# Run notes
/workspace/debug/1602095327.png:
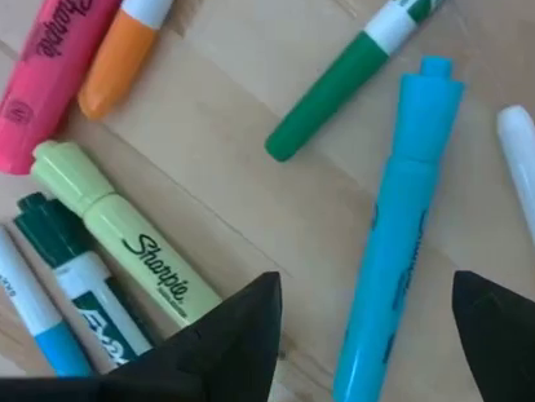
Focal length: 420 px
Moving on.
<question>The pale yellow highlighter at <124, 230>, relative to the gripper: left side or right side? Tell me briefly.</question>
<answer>Left.</answer>
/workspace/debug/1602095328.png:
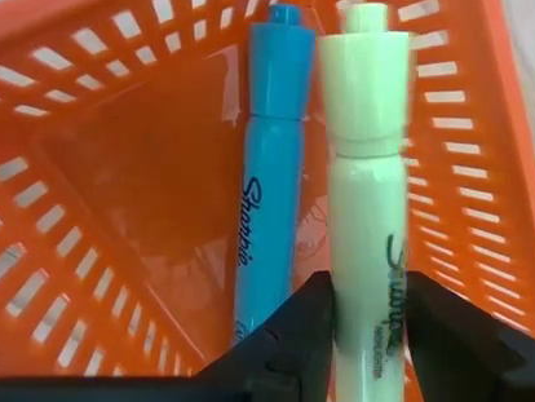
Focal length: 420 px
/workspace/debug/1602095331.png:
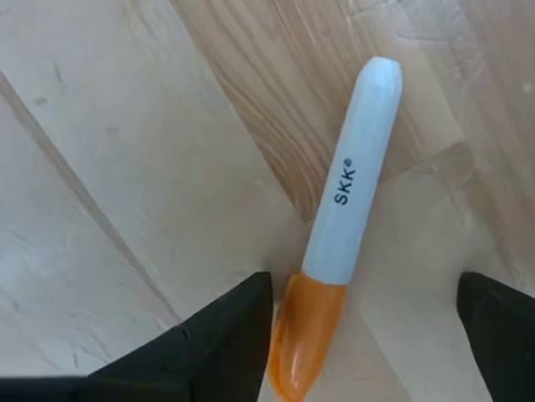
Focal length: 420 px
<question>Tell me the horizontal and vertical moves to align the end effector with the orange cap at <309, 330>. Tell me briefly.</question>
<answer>Just 0.014 m to the left and 0.004 m down.</answer>
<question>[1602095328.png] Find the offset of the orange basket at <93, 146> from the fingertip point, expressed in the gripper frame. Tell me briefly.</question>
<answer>You'd move 0.074 m to the left, 0.033 m up and 0.018 m forward.</answer>
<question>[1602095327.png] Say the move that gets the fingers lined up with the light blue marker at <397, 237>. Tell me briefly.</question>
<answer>That's 0.011 m to the right and 0.003 m up.</answer>
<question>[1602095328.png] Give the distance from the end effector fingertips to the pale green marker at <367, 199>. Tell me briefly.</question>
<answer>Close to 0.032 m.</answer>
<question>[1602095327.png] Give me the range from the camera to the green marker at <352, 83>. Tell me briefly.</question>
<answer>The depth is 0.128 m.</answer>
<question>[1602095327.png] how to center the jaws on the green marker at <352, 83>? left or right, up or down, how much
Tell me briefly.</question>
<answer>Correction is 0.003 m to the left and 0.048 m up.</answer>
